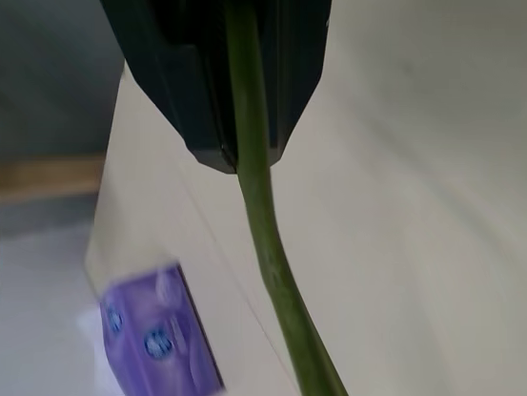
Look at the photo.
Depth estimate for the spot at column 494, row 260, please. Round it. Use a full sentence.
The spot at column 494, row 260 lies at roughly 12 cm from the camera.
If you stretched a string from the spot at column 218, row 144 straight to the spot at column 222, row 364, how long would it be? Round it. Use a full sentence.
Taking depth into account, the spot at column 218, row 144 and the spot at column 222, row 364 are 29 cm apart.
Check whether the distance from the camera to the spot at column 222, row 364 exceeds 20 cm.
Yes.
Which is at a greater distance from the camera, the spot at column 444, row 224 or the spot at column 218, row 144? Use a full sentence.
Between the spot at column 444, row 224 and the spot at column 218, row 144, the object deeper in the scene is the spot at column 444, row 224.
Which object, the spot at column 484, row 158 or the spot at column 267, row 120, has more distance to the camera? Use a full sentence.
Given the spot at column 484, row 158 and the spot at column 267, row 120, the farther one from the lens is the spot at column 484, row 158.
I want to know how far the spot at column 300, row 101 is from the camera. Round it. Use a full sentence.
The picture puts the spot at column 300, row 101 at a depth of 7 cm.
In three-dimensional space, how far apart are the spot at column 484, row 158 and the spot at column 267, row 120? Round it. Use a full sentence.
The estimated distance from the spot at column 267, row 120 to the spot at column 484, row 158 is 9 cm.
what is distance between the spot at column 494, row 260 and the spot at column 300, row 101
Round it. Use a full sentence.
In the real scene, the spot at column 494, row 260 and the spot at column 300, row 101 are separated by 10 cm, point to point.
